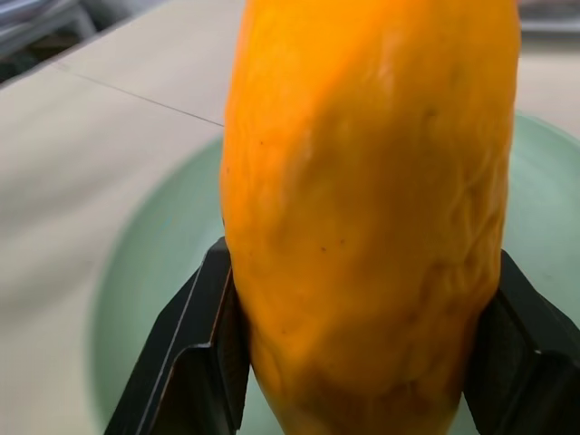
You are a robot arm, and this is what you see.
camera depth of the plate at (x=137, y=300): 144 millimeters.
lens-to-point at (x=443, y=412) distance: 64 millimeters.
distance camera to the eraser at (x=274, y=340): Not found.
